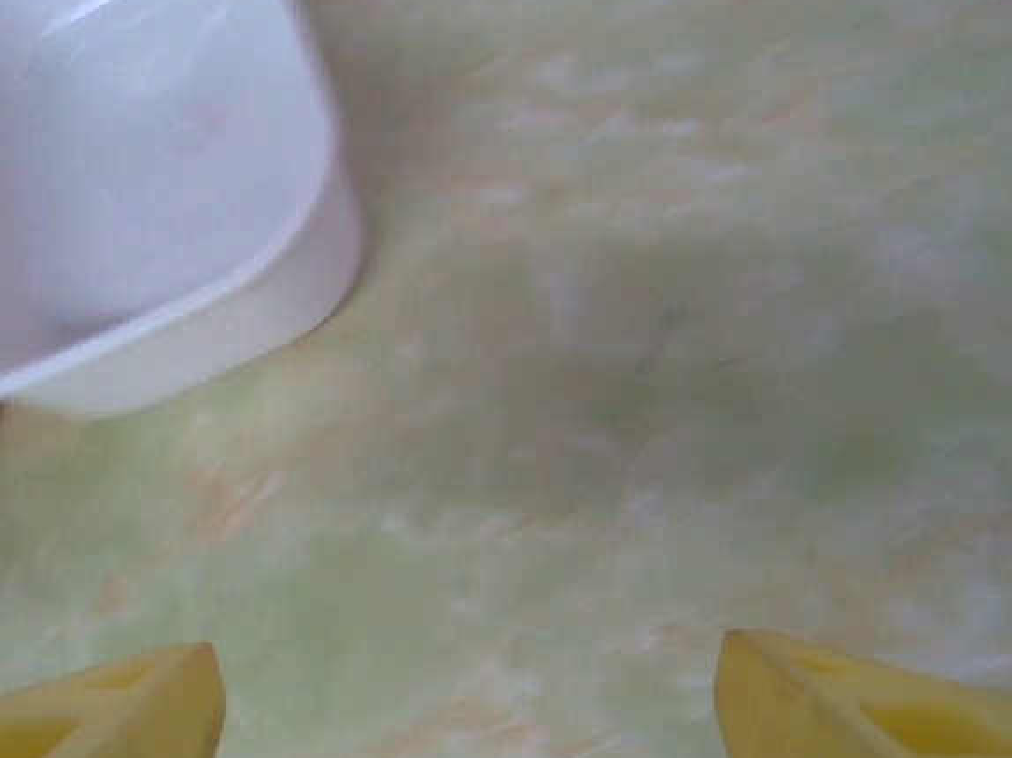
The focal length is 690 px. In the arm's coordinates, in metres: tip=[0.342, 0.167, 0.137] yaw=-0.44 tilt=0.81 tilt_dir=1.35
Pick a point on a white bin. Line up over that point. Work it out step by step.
White bin: at (124, 215)
Spot straight below the gripper: (559, 659)
Error right in the picture: about -0.172 m
Error up in the picture: about 0.179 m
Picture right, in the arm's axes = (cos(yaw), sin(yaw)) = (cos(-0.44), sin(-0.44)) = (0.905, -0.426)
Picture up, in the arm's axes = (-sin(yaw), cos(yaw)) = (0.426, 0.905)
Move = error right * picture right + error up * picture up = -0.172 * (0.905, -0.426) + 0.179 * (0.426, 0.905) = (-0.079, 0.235) m
Target = tip + move = (0.342, 0.167) + (-0.079, 0.235) = (0.263, 0.402) m
Length of the move = sqrt((-0.079)^2 + 0.235^2) = 0.248 m
Lined up before the move (within 0.02 m)? 0.248 >= 0.02, so no
